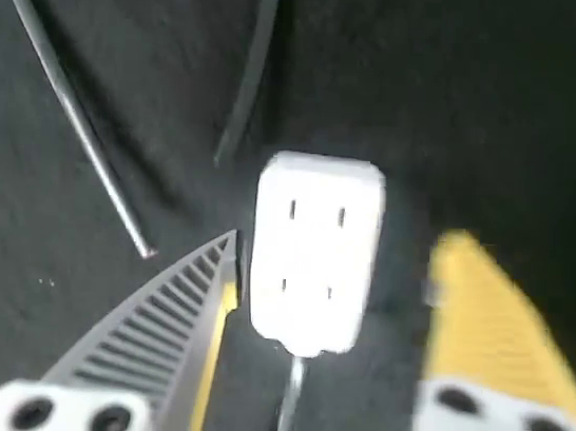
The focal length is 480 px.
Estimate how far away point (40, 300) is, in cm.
16.3
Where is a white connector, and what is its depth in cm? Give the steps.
Location: (321, 204)
Endpoints: (253, 249), (372, 264)
Size in the image = sqrt((372 - 253)^2 + (264 - 249)^2) = 120 px
Real size: about 2.9 cm
Depth = focal length * real size / size in the image = 480 * 2.9 / 120 = 11.6 cm
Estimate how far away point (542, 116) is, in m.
0.123
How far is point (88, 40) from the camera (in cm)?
13.7
